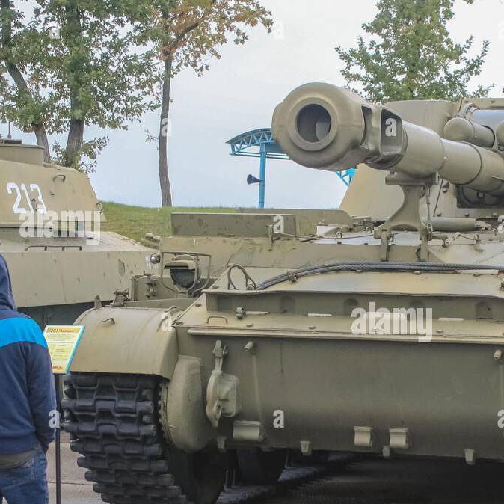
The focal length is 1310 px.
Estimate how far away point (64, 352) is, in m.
7.535
